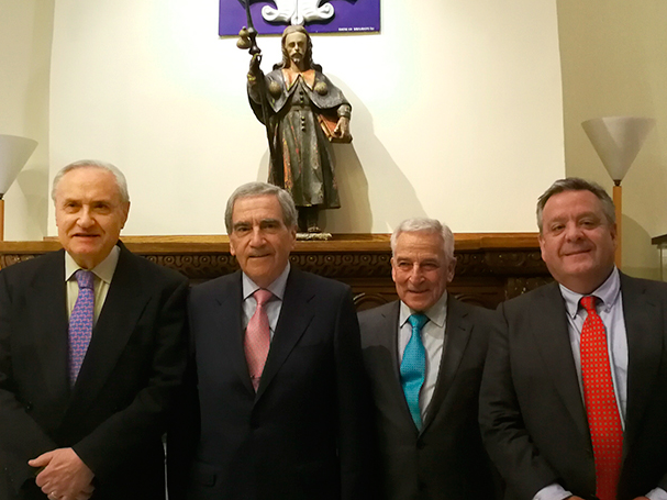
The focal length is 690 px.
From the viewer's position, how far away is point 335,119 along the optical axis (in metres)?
3.35

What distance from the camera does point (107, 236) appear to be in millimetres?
2073

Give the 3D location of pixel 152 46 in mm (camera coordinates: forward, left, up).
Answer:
(3773, 988, 1109)

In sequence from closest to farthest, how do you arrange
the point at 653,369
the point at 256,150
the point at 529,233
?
the point at 653,369 → the point at 529,233 → the point at 256,150

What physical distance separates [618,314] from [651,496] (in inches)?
18.6

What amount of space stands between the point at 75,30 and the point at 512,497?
3290 mm

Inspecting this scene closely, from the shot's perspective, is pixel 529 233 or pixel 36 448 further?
pixel 529 233

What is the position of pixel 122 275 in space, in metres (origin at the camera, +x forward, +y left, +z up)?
(2.10, 0.64, -0.08)

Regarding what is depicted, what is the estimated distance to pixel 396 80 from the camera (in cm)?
364

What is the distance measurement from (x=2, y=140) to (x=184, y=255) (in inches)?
55.0

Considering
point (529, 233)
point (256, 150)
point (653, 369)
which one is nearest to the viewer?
point (653, 369)

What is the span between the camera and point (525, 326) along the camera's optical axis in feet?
6.35

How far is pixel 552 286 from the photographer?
2000mm

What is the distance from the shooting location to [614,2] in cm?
418

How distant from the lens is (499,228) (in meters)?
3.49

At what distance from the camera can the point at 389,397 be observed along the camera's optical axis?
2.18 m

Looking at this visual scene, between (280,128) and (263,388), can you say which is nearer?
(263,388)

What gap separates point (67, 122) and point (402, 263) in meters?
2.35

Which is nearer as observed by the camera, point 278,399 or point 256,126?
point 278,399

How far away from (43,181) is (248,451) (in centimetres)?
297

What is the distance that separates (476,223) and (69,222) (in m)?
2.11

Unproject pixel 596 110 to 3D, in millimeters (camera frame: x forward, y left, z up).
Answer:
(4143, -1605, 853)

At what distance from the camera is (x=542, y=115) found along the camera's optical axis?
3501 millimetres
